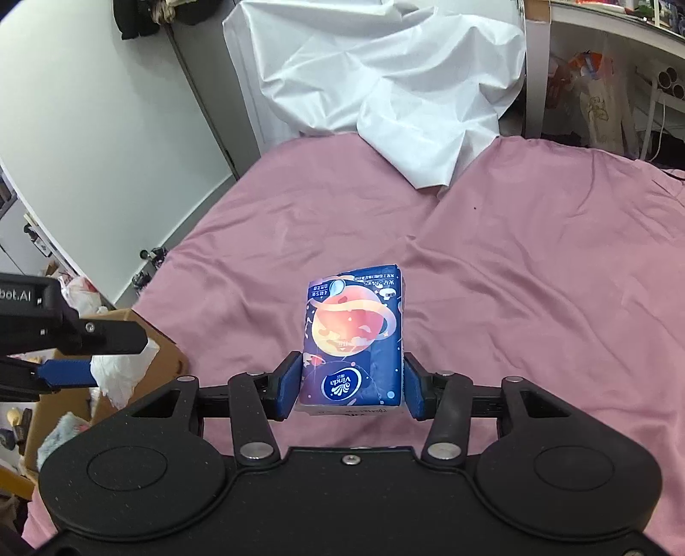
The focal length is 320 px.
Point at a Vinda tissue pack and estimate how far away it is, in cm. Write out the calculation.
Pixel: (352, 337)
Edge pixels: (303, 339), (401, 339)
Apparent size = 401 − 303 = 98 px
Real size ≈ 4.1 cm
Depth = focal length × real size ÷ apparent size = 320 × 4.1 ÷ 98 = 13.4 cm
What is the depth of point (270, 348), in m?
0.27
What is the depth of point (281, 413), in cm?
9.3
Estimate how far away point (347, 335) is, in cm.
12.7
